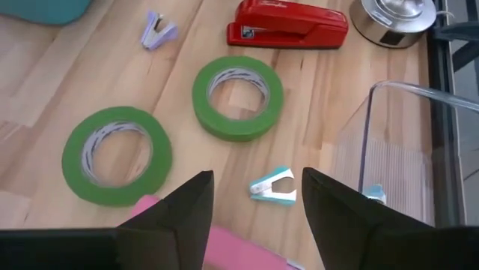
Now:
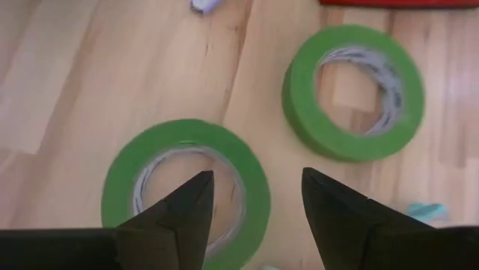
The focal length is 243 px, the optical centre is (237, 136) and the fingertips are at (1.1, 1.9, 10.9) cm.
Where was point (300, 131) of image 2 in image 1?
[199, 118]
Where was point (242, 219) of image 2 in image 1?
[149, 164]
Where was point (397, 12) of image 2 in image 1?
[281, 50]
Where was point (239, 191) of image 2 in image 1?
[150, 150]
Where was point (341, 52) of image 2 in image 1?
[232, 71]
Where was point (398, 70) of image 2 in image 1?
[267, 83]
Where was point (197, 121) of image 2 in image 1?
[131, 107]
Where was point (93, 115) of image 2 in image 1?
[71, 105]
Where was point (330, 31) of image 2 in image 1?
[224, 58]
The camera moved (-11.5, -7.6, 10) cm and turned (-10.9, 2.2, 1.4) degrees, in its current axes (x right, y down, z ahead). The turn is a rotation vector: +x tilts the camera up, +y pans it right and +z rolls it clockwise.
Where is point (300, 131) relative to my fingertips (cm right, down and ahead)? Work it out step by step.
Match in image 1: (199, 118)
Lens distortion: small
Corrected for the turn = (199, 118) rotated by (10.9, -2.2, -1.4) degrees = (187, 71)
Parallax in x = 187 − 300 = -113 px
Pixels from centre = 187 − 237 = -50 px
Depth = (focal length × move right − pixels from centre × move ahead) / parallax = (243 × (-11.5) − (-50) × 10) / (-113) = (-2794.5 − (-500)) / (-113) = -2294.5 / (-113) = 20.3 cm
Right of the camera = (x − centre x) × depth / focal length = (300 − 237) × 20.3 / 243 = 5.3 cm
Down from the camera = (y − centre y) × depth / focal length = (131 − 136) × 20.3 / 243 = -0.4 cm
From the fingertips = (right, down, depth) − fingertips = (5.3, -0.4, 20.3) − (1.1, 1.9, 10.9) = (4.2, -2.3, 9.4) cm
If I closed now, would that point be between the fingertips? no
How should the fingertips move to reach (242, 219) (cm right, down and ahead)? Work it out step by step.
Match in image 1: (149, 164)
Lens distortion: small
Corrected for the turn = (149, 164) rotated by (10.9, -2.2, -1.4) degrees = (139, 120)
Parallax in x = 139 − 242 = -103 px
Pixels from centre = 139 − 237 = -98 px
Depth = (focal length × move right − pixels from centre × move ahead) / parallax = (243 × (-11.5) − (-98) × 10) / (-103) = (-2794.5 − (-980)) / (-103) = -1814.5 / (-103) = 17.6 cm
Right of the camera = (x − centre x) × depth / focal length = (242 − 237) × 17.6 / 243 = 0.4 cm
Down from the camera = (y − centre y) × depth / focal length = (219 − 136) × 17.6 / 243 = 6.0 cm
From the fingertips = (right, down, depth) − fingertips = (0.4, 6.0, 17.6) − (1.1, 1.9, 10.9) = (-0.7, 4.1, 6.7) cm
If I closed now, would that point be between the fingertips? no
